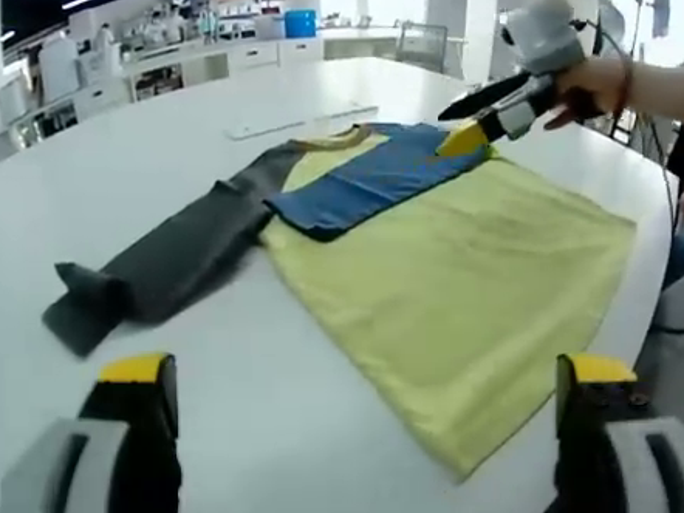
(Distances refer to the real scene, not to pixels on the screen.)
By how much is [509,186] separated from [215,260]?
0.34 m

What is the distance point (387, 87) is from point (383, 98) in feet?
0.35

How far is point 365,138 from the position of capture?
0.47 m

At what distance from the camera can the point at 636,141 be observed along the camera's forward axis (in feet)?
4.25

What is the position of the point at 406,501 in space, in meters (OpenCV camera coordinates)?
(0.031, 0.132, 0.135)

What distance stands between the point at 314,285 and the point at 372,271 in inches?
1.88

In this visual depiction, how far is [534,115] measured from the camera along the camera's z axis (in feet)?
0.80

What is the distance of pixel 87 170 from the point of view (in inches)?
17.92

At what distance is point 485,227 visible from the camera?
30.3cm

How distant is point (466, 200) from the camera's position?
13.40 inches

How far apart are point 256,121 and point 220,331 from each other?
0.46 meters

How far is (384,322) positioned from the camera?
22.8 cm

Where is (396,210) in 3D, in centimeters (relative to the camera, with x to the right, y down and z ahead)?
(5.6, -4.6, 32.9)

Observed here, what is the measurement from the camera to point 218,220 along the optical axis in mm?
308

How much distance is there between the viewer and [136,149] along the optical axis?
50.6 centimetres

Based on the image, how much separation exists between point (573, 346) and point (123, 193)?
1.774 ft

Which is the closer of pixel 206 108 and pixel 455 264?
pixel 455 264

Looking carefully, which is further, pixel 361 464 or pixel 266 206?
pixel 266 206

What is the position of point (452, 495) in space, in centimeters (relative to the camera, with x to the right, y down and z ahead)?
(5.6, 13.1, 13.4)

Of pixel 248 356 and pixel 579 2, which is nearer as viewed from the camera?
pixel 248 356

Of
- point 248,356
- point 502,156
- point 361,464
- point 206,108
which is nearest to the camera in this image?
point 361,464

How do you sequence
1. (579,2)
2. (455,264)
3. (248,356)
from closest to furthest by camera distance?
1. (248,356)
2. (455,264)
3. (579,2)

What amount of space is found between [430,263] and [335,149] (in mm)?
241
